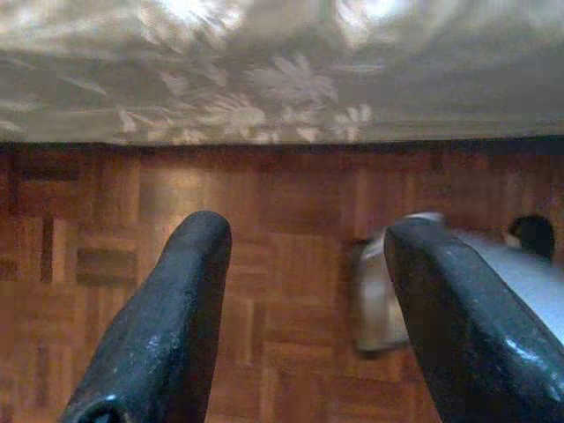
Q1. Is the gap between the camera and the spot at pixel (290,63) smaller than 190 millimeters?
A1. No.

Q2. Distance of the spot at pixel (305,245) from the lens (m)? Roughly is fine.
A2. Approximately 0.66 meters.

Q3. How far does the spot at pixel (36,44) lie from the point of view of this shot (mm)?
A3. Approximately 274 millimeters.

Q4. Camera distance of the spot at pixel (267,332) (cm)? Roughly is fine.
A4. Approximately 68 centimeters.

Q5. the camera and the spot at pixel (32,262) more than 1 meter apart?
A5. No.

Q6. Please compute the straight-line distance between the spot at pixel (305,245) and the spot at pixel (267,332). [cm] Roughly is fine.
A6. Approximately 19 centimeters.

